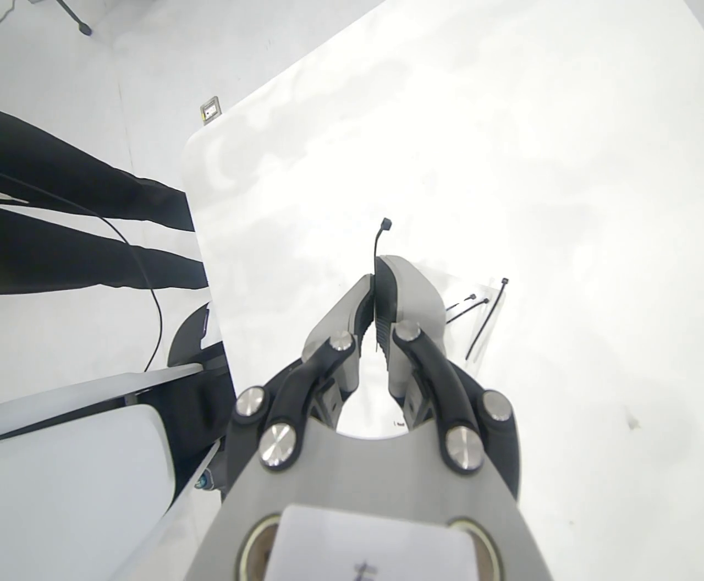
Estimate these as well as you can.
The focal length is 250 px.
Is the grey metal plate located at 374,478 less than 0.1 m away from where the picture was taken?
[A] No [B] Yes
[B] Yes
Please determine how far apart the surface at 504,175 and the grey metal plate located at 374,478 are.
[A] 0.101 m [B] 0.284 m [C] 0.061 m [D] 0.170 m
[B] 0.284 m
What's the distance from my viewpoint to the surface at 86,97?
[A] 1.654 m [B] 1.164 m
[A] 1.654 m
What's the camera's distance to the surface at 181,38?
[A] 2.266 m [B] 0.905 m [C] 1.432 m [D] 0.572 m
[C] 1.432 m
how far apart the surface at 236,345 and the surface at 181,38
[A] 1.431 m [B] 2.061 m
[B] 2.061 m
Work out how far the surface at 511,329 is from the camera's viewpoint.
[A] 0.713 m [B] 1.221 m [C] 0.416 m [D] 0.243 m
[D] 0.243 m
What distance is the surface at 422,115 from the camera at?
[A] 0.285 m [B] 0.614 m [C] 1.326 m [D] 0.132 m
[A] 0.285 m
